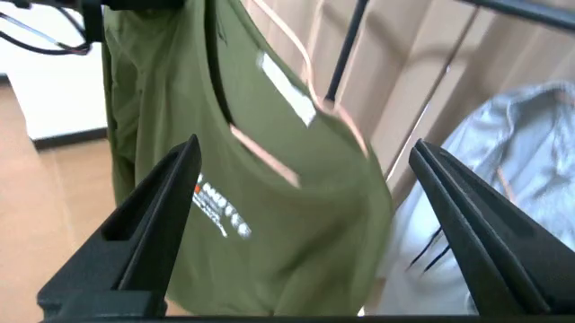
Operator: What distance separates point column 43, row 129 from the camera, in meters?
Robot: 1.482m
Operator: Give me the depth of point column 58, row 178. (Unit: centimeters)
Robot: 137.8cm
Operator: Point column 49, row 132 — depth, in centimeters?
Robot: 150.7cm
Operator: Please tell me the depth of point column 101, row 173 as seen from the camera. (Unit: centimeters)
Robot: 144.6cm
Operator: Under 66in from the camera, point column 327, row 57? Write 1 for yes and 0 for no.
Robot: 1
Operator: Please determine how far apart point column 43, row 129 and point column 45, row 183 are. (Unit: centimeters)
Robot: 32.7cm
